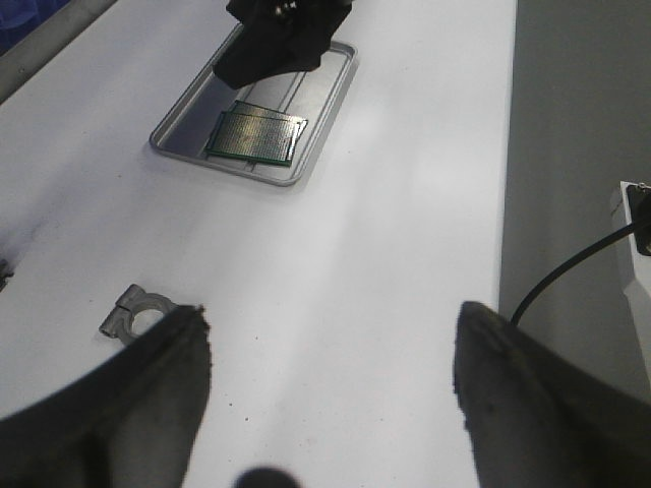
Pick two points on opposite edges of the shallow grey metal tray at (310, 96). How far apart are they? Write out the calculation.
Actual size ≈ 15.2 cm
Edge pixels: (191, 83), (333, 120)
Size in pixels = sqrt((333 - 191)^2 + (120 - 83)^2) = 147 px
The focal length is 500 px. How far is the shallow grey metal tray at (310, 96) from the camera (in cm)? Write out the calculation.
Distance from the camera = focal length * actual size / size in pixels = 500 * 15.2 / 147 = 51.7 cm
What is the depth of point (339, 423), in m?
0.321
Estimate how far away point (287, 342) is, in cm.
35.4
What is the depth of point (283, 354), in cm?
34.7
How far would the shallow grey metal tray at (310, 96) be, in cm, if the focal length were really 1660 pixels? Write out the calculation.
Distance from the camera = focal length * actual size / size in pixels = 1660 * 15.2 / 147 = 171.6 cm
